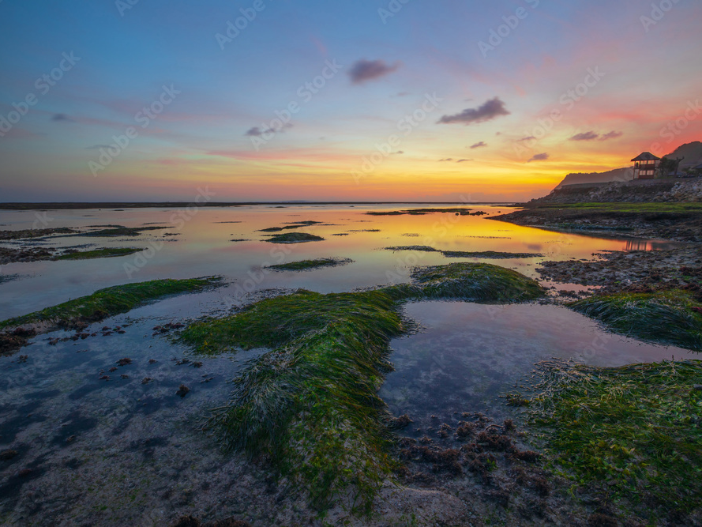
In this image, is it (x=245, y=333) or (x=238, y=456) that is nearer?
(x=238, y=456)

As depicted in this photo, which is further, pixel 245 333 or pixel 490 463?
pixel 245 333

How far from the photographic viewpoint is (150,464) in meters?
4.54

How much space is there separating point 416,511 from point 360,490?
27.5 inches

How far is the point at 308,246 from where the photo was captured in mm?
27725

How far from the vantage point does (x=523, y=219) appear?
174ft

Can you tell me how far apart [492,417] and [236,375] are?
529 cm

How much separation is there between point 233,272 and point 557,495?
666 inches

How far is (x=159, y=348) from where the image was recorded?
8.44m

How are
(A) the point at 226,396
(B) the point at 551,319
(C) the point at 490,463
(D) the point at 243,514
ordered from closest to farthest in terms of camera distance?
(D) the point at 243,514, (C) the point at 490,463, (A) the point at 226,396, (B) the point at 551,319

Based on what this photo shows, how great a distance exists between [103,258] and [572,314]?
89.5 ft

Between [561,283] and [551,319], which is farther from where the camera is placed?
[561,283]

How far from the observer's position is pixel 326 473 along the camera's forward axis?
417 cm

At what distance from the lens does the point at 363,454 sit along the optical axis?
447 centimetres

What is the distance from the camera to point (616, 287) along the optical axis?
13.1 m

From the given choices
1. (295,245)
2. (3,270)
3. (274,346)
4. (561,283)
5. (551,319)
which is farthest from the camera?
(295,245)

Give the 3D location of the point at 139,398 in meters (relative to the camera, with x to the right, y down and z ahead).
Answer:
(-4.22, 2.69, 6.14)

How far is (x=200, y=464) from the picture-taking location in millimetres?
4526

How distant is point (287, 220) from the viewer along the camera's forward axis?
6184 centimetres

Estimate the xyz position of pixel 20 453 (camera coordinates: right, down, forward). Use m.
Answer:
(-5.02, 2.89, 4.62)

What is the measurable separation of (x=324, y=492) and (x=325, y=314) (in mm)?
5841

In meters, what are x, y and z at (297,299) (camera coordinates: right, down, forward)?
(-2.00, 1.32, 11.54)

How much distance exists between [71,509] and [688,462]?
7810 mm
